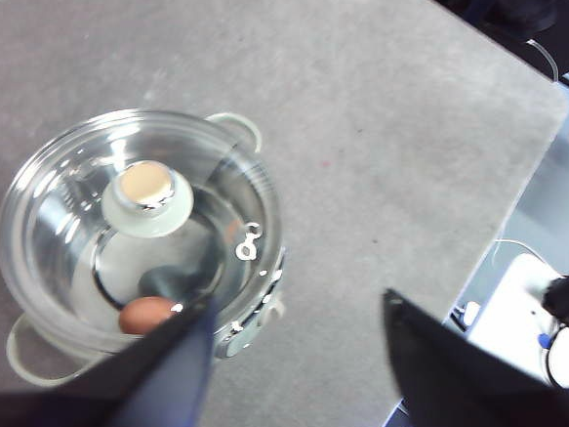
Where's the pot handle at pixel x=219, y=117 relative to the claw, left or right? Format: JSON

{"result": "left"}

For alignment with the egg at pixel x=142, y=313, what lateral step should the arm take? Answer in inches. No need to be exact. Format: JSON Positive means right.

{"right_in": -6}

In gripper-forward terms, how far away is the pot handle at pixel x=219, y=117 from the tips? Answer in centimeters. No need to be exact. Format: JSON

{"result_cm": 38}

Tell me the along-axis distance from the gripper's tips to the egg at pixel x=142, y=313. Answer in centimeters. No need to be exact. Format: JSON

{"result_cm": 25}

